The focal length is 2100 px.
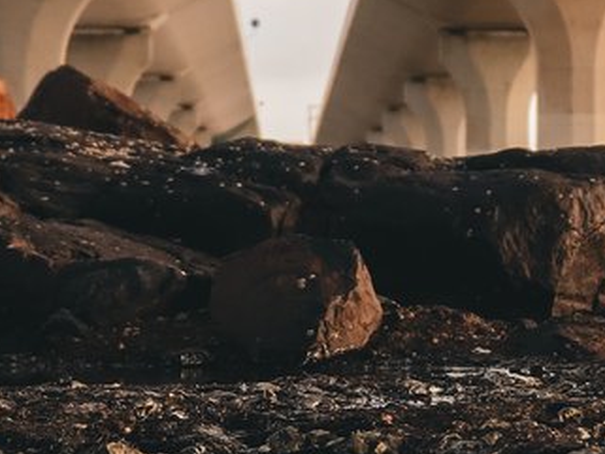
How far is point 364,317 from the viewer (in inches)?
498

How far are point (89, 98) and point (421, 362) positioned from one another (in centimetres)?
918

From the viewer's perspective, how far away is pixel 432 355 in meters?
12.6

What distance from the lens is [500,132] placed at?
2536 inches

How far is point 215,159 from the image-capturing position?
54.5 feet

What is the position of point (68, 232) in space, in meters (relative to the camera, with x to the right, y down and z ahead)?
(-1.66, 0.04, 14.91)

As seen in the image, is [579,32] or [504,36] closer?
[579,32]

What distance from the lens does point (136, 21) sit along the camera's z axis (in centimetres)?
6714

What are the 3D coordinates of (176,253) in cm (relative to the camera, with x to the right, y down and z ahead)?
(-91, 19, 1509)

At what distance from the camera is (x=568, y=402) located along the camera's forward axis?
342 inches

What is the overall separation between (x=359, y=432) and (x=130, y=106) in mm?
13670

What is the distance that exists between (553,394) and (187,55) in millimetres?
70017

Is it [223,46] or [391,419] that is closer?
[391,419]

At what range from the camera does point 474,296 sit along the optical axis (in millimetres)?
14466

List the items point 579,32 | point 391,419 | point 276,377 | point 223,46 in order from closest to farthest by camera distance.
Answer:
point 391,419 → point 276,377 → point 579,32 → point 223,46

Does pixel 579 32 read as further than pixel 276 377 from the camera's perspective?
Yes

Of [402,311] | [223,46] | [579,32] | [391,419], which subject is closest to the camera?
[391,419]

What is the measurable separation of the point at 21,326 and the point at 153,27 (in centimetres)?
5494

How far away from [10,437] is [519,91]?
59.3m

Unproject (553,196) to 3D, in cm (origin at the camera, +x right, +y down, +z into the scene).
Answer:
(176, -21, 1469)

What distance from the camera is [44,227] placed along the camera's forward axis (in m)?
14.9

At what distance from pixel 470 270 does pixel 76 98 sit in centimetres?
722

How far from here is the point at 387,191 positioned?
596 inches
